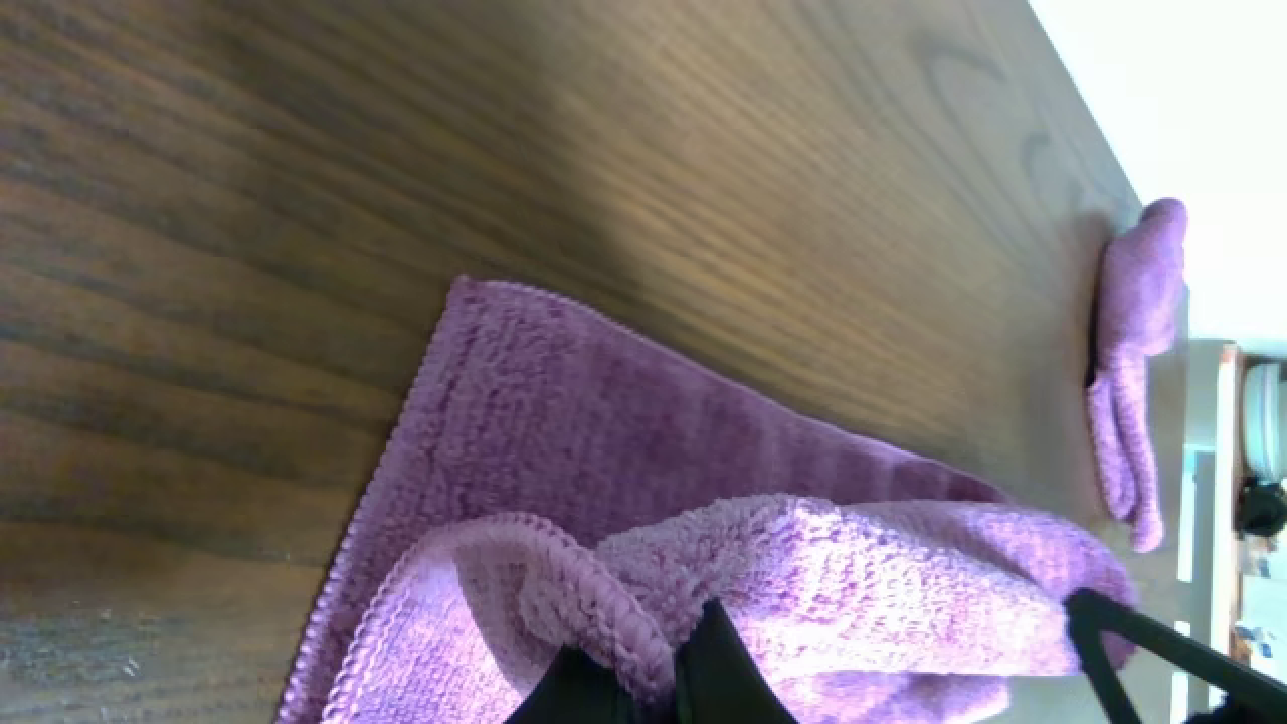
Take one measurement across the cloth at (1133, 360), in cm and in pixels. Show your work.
True span ≈ 24.3 cm
Opposite edges: (1121, 518), (1146, 207)
Span in pixels = √((1146 − 1121)² + (518 − 207)²) = 312 px
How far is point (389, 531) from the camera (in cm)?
13.0
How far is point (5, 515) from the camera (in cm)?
9.4
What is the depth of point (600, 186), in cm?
16.7
